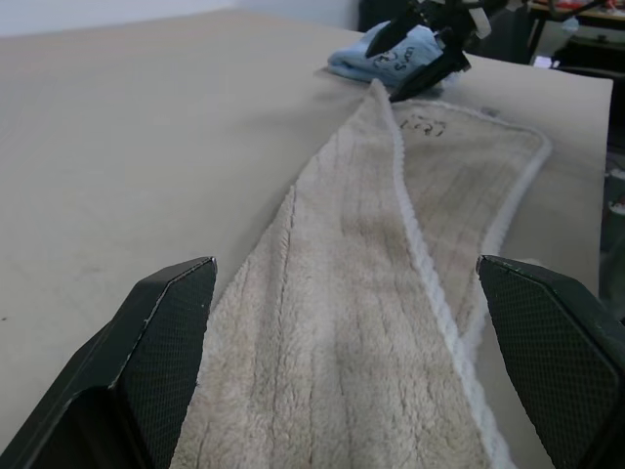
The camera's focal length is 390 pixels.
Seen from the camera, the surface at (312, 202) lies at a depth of 25.1cm.
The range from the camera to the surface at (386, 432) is 13.7cm.
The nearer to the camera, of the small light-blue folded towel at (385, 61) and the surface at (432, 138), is the surface at (432, 138).
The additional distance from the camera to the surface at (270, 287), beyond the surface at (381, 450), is 5.7cm.
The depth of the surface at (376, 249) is 21.7cm.
